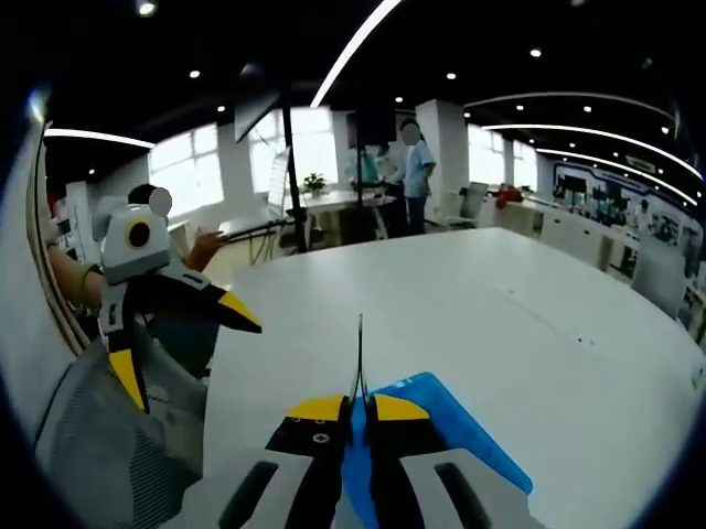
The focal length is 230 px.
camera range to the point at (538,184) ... 176in.
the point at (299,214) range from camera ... 34in.
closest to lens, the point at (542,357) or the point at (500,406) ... The point at (500,406).
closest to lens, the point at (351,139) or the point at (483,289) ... The point at (483,289).
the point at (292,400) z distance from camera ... 10in.
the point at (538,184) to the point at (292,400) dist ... 282in.
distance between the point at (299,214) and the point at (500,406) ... 34in.
